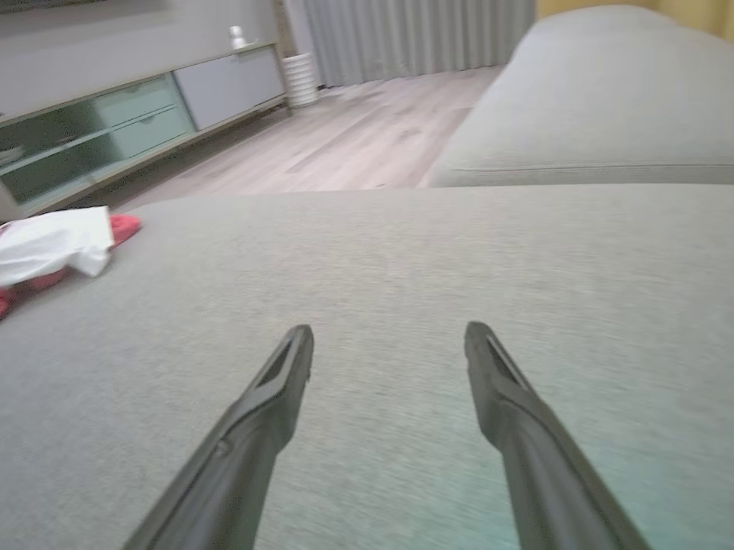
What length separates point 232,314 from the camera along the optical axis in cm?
24.2

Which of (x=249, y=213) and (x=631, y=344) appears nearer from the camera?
(x=631, y=344)

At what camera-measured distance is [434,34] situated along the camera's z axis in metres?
3.271

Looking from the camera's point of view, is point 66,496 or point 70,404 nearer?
point 66,496

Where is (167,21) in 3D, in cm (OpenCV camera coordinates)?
(-118.7, -150.5, 235.5)

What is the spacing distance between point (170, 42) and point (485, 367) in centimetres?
295.8

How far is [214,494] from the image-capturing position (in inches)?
2.33

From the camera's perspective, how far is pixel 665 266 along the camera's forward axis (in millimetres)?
193

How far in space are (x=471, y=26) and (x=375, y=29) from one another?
33.42 inches

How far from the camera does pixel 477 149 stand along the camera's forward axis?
1.742 ft

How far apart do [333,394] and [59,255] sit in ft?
1.015

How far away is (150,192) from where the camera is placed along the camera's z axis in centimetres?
199.5

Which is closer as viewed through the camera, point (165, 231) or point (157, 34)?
point (165, 231)

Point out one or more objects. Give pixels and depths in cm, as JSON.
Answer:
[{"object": "garment", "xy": [0, 266], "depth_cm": 32.2}]

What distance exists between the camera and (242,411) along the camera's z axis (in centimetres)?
7.7

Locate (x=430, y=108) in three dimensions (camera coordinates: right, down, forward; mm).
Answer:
(381, -1000, 2331)

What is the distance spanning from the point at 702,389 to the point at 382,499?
0.421 feet

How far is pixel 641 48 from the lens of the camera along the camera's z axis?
30.40 inches
